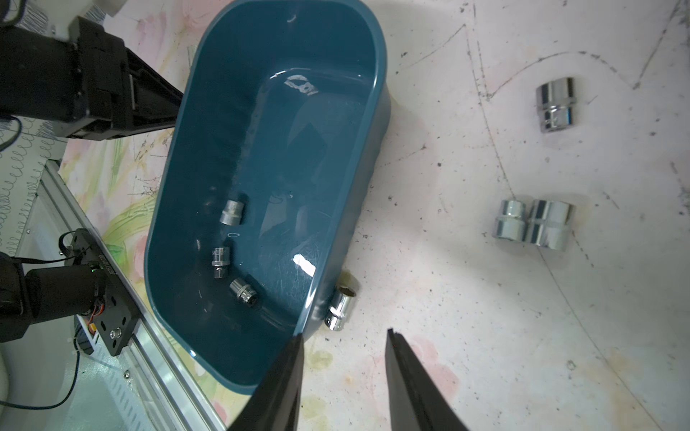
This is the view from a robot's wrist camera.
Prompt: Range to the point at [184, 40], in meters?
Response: 0.314 m

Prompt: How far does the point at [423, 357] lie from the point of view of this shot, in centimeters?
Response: 17.5 cm

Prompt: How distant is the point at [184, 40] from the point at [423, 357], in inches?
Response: 16.8 in

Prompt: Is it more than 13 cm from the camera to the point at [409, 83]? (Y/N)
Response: Y

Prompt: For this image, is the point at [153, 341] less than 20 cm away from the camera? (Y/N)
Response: N

